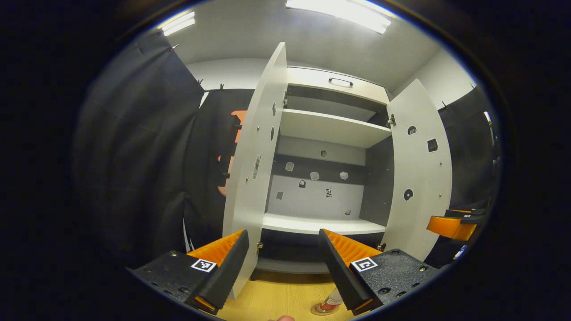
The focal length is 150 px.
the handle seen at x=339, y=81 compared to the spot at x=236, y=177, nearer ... The spot at x=236, y=177.
